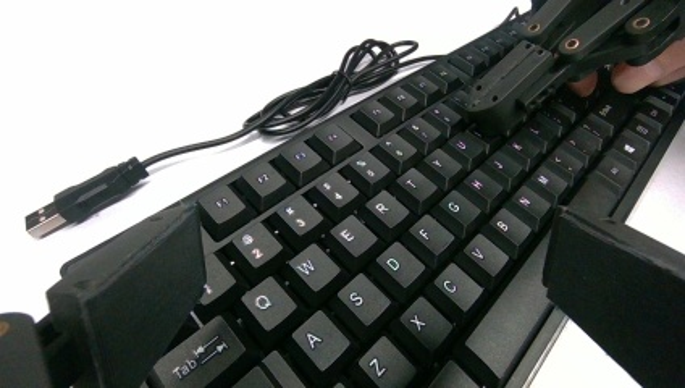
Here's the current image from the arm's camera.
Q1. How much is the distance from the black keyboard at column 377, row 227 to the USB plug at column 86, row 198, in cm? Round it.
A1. 12cm.

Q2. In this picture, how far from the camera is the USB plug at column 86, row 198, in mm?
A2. 138mm.

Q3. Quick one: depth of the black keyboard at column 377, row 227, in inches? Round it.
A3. 5in.

